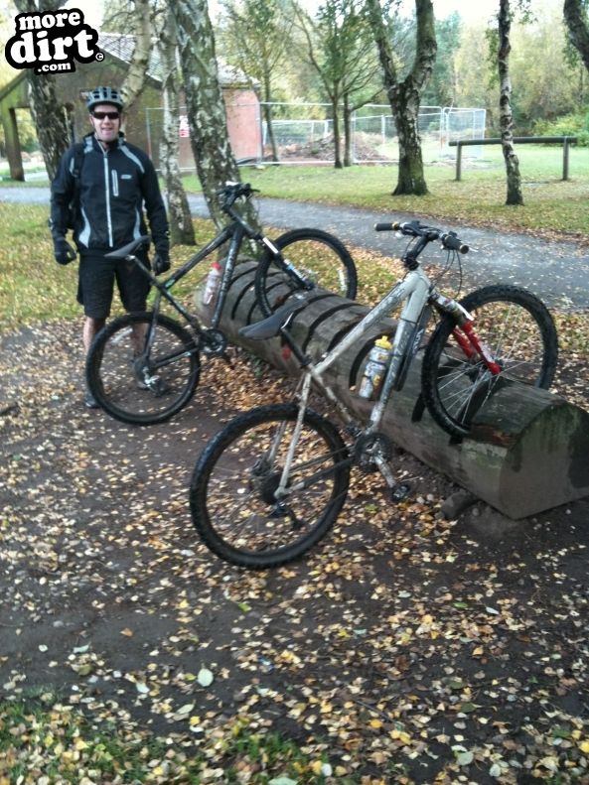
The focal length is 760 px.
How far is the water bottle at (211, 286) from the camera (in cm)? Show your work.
Opposite edges: (218, 262), (205, 305)
True size ≈ 37.0 cm
Size in the image = √((218 − 205)² + (305 − 262)²) = 45 px
Depth = focal length × true size / size in the image = 760 × 37.0 / 45 = 624.9 cm
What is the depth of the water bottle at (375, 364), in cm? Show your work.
Opposite edges: (385, 336), (366, 400)
True size ≈ 35.7 cm
Size in the image = √((385 − 366)² + (400 − 336)²) = 67 px
Depth = focal length × true size / size in the image = 760 × 35.7 / 67 = 405.0 cm
